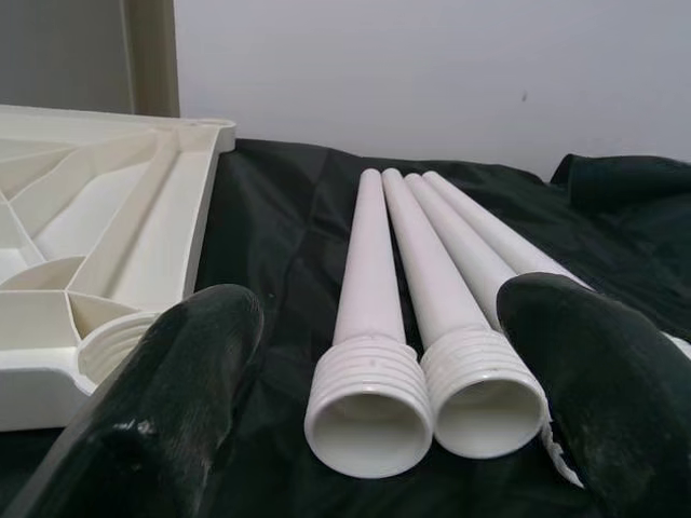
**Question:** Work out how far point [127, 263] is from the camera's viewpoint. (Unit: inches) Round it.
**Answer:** 10 inches

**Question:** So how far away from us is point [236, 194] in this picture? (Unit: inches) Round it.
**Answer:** 17 inches

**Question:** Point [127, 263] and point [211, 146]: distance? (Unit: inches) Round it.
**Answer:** 12 inches

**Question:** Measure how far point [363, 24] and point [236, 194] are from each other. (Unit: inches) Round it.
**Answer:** 11 inches

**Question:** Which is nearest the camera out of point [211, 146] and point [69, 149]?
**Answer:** point [69, 149]

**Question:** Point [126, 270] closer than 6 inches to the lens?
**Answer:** no

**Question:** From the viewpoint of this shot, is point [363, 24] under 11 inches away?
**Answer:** no

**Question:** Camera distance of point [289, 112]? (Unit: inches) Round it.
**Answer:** 23 inches

